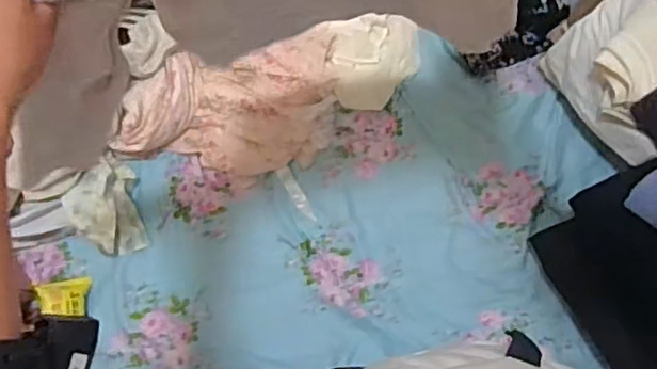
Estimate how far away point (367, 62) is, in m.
0.987
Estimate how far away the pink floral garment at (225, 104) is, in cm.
95.1
